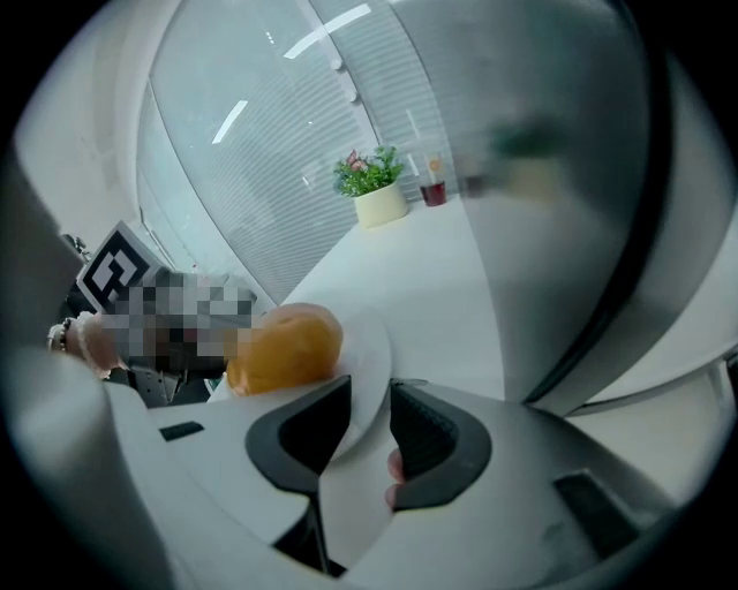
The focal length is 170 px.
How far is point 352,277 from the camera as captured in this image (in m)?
0.247

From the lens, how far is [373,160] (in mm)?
327

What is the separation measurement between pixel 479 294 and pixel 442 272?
5.1cm

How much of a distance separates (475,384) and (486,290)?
0.085 metres

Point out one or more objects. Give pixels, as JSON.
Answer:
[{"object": "bun", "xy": [286, 347]}]

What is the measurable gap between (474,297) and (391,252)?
0.149 metres

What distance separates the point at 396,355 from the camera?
129 millimetres

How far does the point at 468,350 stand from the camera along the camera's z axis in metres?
0.108

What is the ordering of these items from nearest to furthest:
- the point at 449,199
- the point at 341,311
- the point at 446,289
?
the point at 446,289 → the point at 341,311 → the point at 449,199

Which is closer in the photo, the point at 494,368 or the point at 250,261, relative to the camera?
the point at 494,368

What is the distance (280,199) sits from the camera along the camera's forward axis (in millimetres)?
607

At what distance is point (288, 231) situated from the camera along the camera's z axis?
708 mm

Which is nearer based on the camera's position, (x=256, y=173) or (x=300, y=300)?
(x=300, y=300)

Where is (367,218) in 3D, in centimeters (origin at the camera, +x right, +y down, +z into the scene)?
(-0.9, -17.1, 39.4)

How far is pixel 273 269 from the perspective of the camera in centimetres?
94.0

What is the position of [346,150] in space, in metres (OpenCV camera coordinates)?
(-0.071, -0.406, 0.422)

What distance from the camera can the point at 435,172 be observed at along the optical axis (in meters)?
0.329

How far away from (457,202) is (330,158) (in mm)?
395
